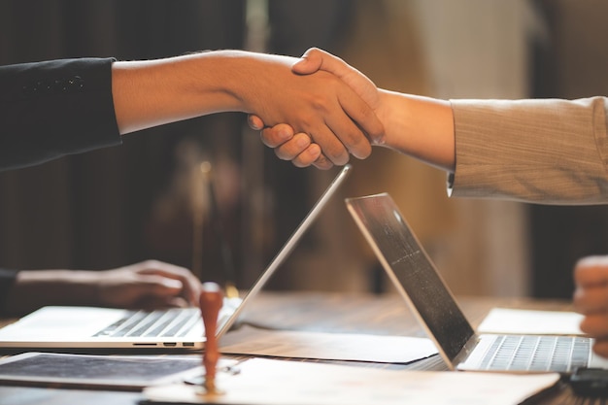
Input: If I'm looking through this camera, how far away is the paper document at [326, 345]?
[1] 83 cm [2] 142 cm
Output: 2
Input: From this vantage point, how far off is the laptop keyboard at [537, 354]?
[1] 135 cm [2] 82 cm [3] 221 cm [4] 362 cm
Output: 1
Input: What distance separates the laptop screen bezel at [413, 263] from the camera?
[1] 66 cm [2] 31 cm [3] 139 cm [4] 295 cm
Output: 3
